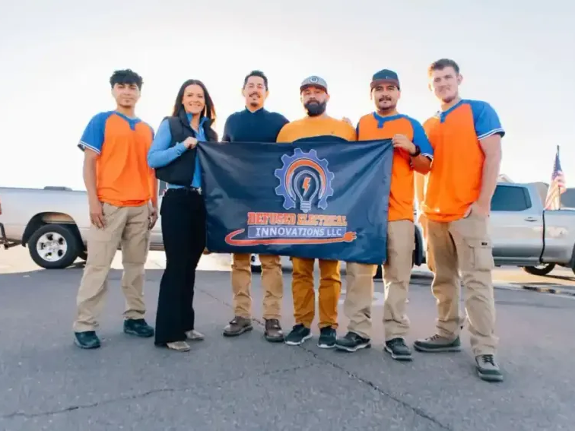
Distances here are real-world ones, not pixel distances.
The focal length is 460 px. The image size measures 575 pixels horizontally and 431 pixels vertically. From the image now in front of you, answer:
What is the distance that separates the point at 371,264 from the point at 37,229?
24.8 ft

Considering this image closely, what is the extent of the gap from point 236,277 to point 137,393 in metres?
1.67

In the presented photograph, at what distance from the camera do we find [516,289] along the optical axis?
8.13m

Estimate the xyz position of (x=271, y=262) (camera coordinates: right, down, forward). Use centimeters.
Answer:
(-14, 43, 424)

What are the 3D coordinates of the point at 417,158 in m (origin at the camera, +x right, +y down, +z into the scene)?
(1.05, -0.46, 3.66)

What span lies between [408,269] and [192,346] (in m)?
1.90

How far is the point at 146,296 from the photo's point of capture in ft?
20.5

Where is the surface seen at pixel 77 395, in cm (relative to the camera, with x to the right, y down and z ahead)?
(-124, 107, 276)

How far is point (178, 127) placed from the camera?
395cm

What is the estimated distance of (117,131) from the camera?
3.97m

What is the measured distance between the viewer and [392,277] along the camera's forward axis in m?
3.75

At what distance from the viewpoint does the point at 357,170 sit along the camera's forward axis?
3879mm

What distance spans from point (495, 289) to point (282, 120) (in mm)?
5655

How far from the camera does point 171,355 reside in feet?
11.8

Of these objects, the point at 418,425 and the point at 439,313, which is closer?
the point at 418,425

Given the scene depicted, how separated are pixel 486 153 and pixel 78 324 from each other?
350 centimetres

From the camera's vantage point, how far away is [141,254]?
423cm

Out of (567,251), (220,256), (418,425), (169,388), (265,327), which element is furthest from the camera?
(220,256)

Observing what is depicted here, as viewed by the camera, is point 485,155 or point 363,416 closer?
point 363,416

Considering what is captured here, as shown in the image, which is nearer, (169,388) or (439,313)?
(169,388)

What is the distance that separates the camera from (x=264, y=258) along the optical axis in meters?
4.25

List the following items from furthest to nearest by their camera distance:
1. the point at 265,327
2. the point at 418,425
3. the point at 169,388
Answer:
the point at 265,327 > the point at 169,388 > the point at 418,425

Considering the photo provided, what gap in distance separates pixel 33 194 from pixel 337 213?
24.3 ft
